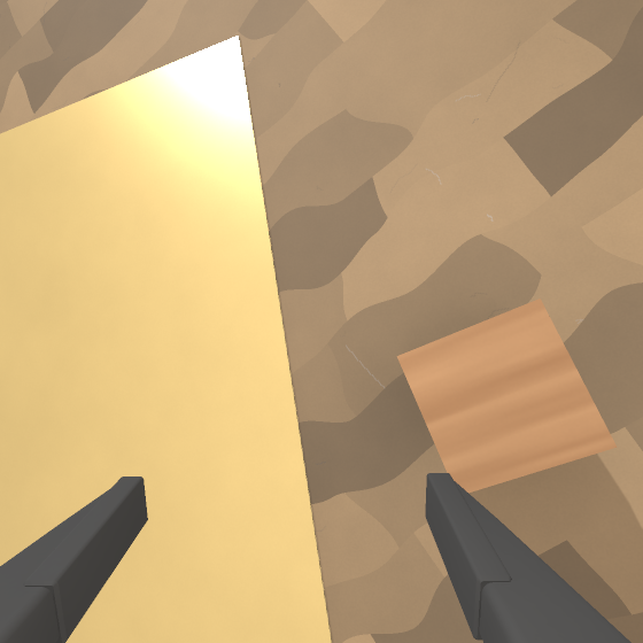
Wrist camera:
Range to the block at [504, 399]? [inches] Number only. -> 3.9
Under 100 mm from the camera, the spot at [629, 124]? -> no
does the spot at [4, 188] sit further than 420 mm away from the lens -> no
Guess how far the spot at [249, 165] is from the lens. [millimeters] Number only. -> 171
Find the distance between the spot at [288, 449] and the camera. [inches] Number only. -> 6.1
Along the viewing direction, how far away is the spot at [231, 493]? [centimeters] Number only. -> 16.1
